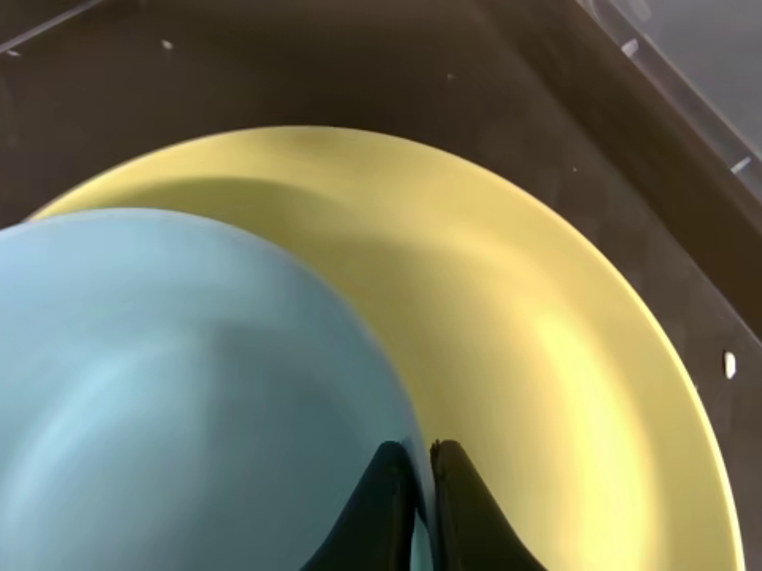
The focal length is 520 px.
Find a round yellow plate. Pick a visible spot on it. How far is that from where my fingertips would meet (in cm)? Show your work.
Where the fingertips would meet: at (408, 468), depth ~ 9.5 cm
Round yellow plate: at (521, 333), depth ~ 12.6 cm
Ahead = object depth - fingertip depth = 12.6 - 9.5 = 3.1 cm
Right of the fingertips ~ 2.7 cm
Down from the fingertips ~ -2.2 cm
Total distance = sqrt(ahead**2 + right**2 + down**2) = sqrt(3.1**2 + 2.7**2 + (-2.2)**2) = 4.7 cm
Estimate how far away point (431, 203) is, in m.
0.127
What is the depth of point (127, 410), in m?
0.125
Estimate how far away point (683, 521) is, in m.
0.110
